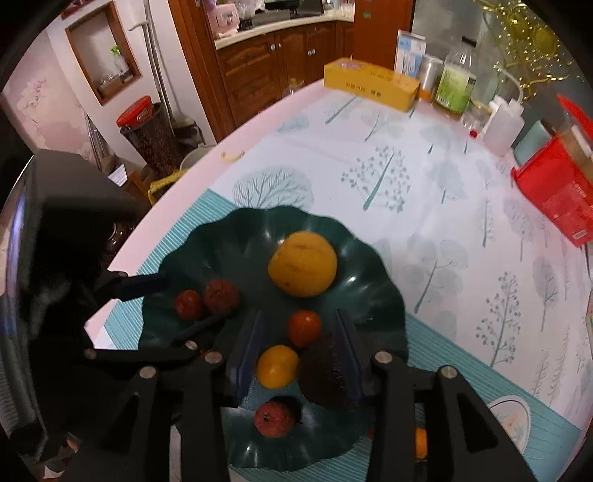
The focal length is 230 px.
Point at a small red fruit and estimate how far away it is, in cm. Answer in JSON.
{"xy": [274, 421], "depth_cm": 13.6}
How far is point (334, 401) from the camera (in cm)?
12.7
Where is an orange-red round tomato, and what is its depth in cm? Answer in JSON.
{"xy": [303, 323], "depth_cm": 16.5}
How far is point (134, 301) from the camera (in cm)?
20.8
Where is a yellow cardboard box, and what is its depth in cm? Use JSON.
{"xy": [369, 81], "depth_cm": 31.1}
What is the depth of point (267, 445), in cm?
13.7
